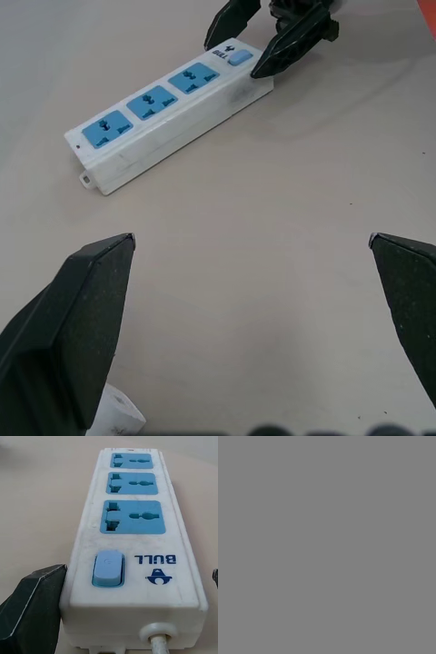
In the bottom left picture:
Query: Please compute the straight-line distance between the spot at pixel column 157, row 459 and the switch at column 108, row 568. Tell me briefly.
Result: Roughly 5.0in in a straight line.
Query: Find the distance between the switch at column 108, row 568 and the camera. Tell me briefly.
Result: Approximately 3.6in.
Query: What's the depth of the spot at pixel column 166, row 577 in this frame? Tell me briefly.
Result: Looks like 3.6in.
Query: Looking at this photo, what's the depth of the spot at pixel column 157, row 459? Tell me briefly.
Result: Somewhere near 7.2in.
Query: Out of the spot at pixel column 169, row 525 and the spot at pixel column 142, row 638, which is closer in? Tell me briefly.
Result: That would be the spot at pixel column 142, row 638.
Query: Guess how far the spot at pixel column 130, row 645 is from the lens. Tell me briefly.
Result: 3.9in or so.
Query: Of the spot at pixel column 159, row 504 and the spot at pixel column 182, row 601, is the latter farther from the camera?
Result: no
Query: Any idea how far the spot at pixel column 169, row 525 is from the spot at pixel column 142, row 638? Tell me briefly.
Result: That's roughly 2.2in.
